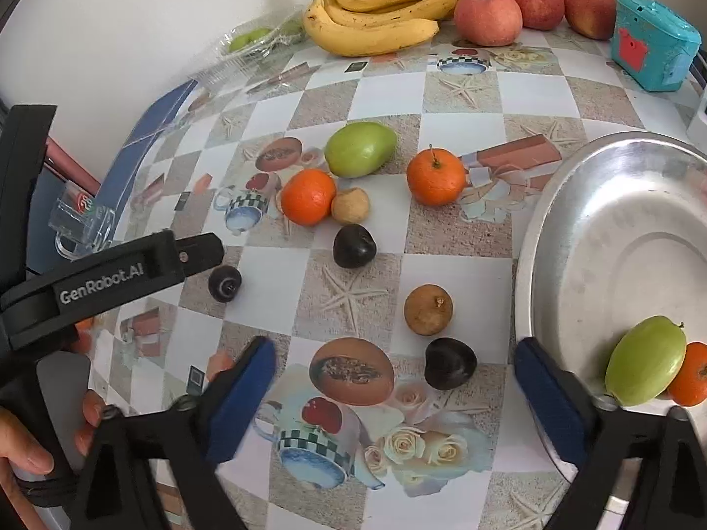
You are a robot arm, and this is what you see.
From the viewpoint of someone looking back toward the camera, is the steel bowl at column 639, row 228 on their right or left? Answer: left
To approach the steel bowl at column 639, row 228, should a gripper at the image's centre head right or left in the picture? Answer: right
